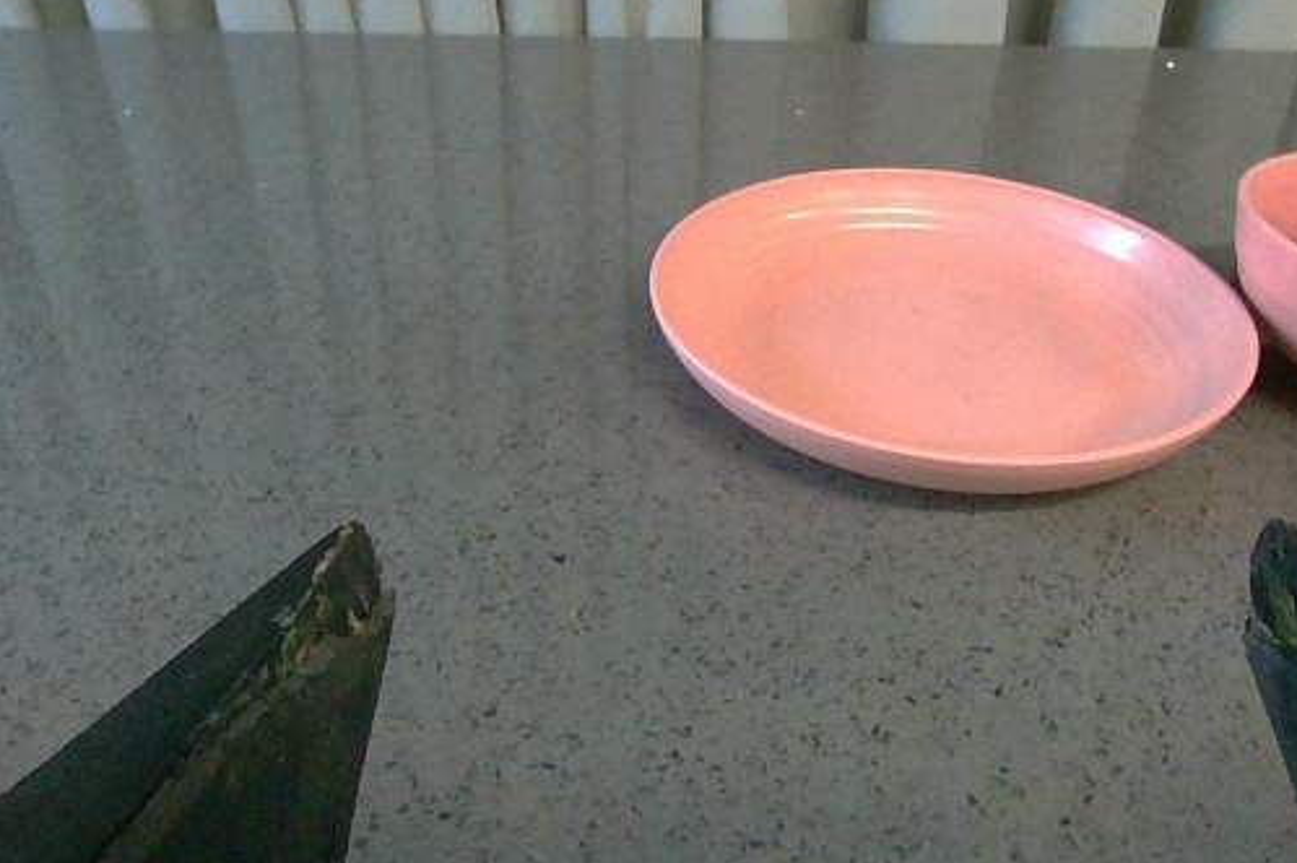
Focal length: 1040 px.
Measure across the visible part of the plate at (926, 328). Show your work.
Actual span ≈ 17.8 cm
Edges: (650, 293), (1254, 369)
Apparent span = √((1254 - 650)² + (369 - 293)²) = 609 px
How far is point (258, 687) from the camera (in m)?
0.075
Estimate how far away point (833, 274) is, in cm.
39.1
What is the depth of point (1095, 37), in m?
0.734
